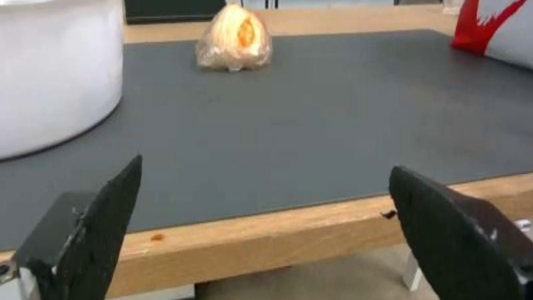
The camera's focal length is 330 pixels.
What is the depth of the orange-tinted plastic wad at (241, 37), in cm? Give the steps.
Actual span ≈ 9.2 cm
Opposite edges: (203, 34), (271, 41)
Span in pixels = √((271 - 203)² + (41 - 34)²) = 68 px
Distance = focal length × actual span / span in pixels = 330 × 9.2 / 68 = 44.6 cm
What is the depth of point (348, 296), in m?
1.213
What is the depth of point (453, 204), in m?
0.094
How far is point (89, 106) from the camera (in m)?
0.295
